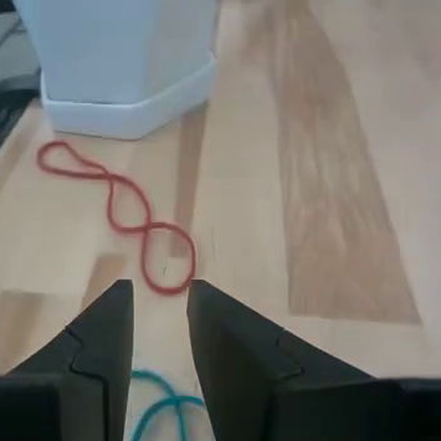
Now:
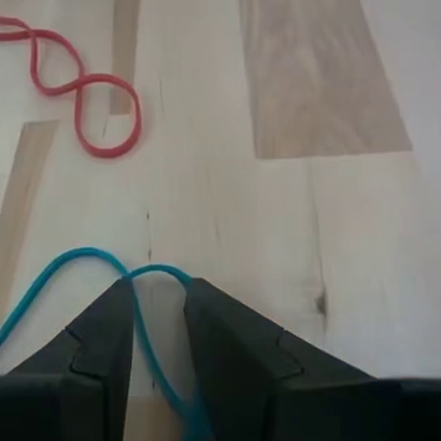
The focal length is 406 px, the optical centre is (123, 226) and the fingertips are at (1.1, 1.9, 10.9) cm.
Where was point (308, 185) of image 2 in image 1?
[333, 343]
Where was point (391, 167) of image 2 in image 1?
[404, 338]
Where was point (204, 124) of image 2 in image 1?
[247, 277]
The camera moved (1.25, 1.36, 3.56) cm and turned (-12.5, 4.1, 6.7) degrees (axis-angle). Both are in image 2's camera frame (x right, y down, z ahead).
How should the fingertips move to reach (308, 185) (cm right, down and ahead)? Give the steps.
In image 1: (333, 343)
Lens distortion: small
Without the rotation = (333, 343) rotated by (12.5, -4.1, -6.7) degrees = (298, 228)
Disparity in y = 228 − 185 = 43 px
Pixels from centre = 228 − 226 = 2 px
Depth = (focal length × move down − pixels from centre × move ahead) ÷ disparity = (406 × 1.36 − 2 × 3.56) ÷ 43 = (552.16 − 7.12) ÷ 43 = 545.04 ÷ 43 = 12.7 cm
Right of the camera = (x − centre x) × depth ÷ focal length = (308 − 123) × 12.7 ÷ 406 = 5.8 cm
Down from the camera = (y − centre y) × depth ÷ focal length = (185 − 226) × 12.7 ÷ 406 = -1.3 cm
From the fingertips = (right, down, depth) − fingertips = (5.8, -1.3, 12.7) − (1.1, 1.9, 10.9) = (4.7, -3.2, 1.8) cm
Between the fingers? no
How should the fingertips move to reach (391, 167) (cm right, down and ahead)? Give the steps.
In image 1: (404, 338)
Lens distortion: small
Without the rotation = (404, 338) rotated by (12.5, -4.1, -6.7) degrees = (362, 215)
Disparity in y = 215 − 167 = 48 px
Pixels from centre = 215 − 226 = -11 px
Depth = (focal length × move down − pixels from centre × move ahead) ÷ disparity = (406 × 1.36 − (-11) × 3.56) ÷ 48 = (552.16 − (-39.16)) ÷ 48 = 591.32 ÷ 48 = 12.3 cm
Right of the camera = (x − centre x) × depth ÷ focal length = (391 − 123) × 12.3 ÷ 406 = 8.1 cm
Down from the camera = (y − centre y) × depth ÷ focal length = (167 − 226) × 12.3 ÷ 406 = -1.8 cm
From the fingertips = (right, down, depth) − fingertips = (8.1, -1.8, 12.3) − (1.1, 1.9, 10.9) = (7.0, -3.7, 1.4) cm
Between the fingers? no
